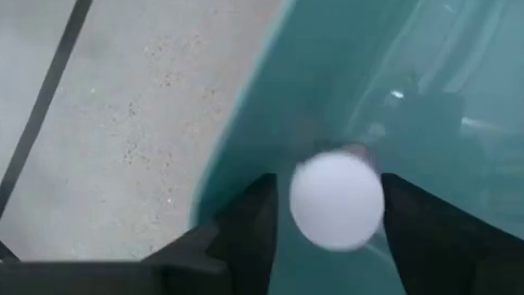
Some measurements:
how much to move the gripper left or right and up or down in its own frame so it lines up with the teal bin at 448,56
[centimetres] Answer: Shift 5.0 cm right and 3.5 cm up.
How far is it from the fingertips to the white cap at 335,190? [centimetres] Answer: It measures 1.2 cm.
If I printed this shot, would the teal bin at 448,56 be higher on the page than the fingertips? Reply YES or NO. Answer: YES.
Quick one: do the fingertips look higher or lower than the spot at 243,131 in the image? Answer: In the image, the fingertips appear lower than the spot at 243,131.
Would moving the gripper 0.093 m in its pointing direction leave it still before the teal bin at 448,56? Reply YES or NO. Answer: NO
